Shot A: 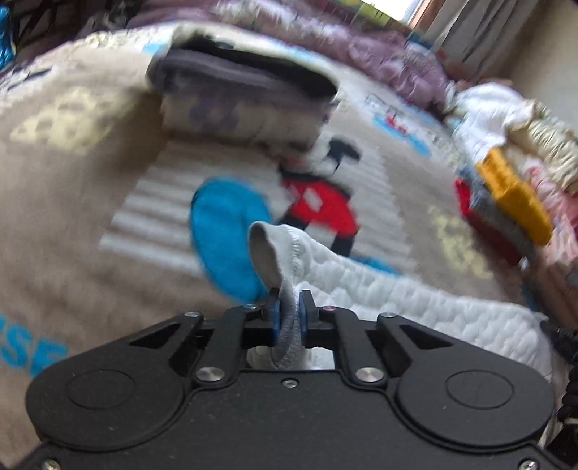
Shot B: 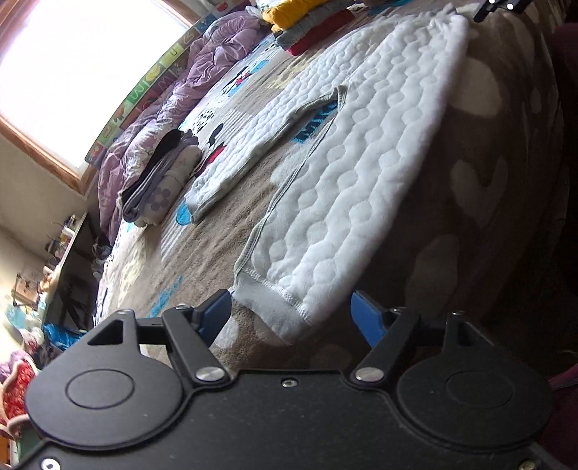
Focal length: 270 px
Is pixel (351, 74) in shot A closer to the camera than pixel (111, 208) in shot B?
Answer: yes
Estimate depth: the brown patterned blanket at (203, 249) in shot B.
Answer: 33.2 centimetres
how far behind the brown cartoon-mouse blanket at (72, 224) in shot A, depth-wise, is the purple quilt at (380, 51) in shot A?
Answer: 96.0 centimetres
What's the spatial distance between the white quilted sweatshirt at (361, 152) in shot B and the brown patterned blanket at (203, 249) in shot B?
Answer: 22.5 centimetres
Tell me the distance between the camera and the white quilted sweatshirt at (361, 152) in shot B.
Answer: 22.1 centimetres
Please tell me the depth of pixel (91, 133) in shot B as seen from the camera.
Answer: 143.1 centimetres
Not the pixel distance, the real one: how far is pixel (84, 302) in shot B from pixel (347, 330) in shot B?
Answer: 222.4 centimetres
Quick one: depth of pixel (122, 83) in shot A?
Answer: 30.3 centimetres
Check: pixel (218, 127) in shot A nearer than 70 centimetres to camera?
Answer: yes
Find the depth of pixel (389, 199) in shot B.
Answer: 17.9 centimetres
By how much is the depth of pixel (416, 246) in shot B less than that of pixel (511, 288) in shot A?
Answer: 17.3 centimetres
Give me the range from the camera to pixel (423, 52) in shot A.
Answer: 111.1 centimetres
